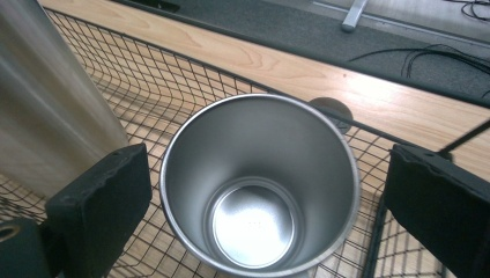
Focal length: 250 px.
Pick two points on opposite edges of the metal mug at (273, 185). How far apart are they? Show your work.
Physical size ≈ 7.8 cm
Edge pixels: (161, 185), (358, 185)
Size in pixels = 358 - 161 = 197 px
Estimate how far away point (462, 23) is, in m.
1.391
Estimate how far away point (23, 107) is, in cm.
13.7
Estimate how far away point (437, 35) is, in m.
1.344
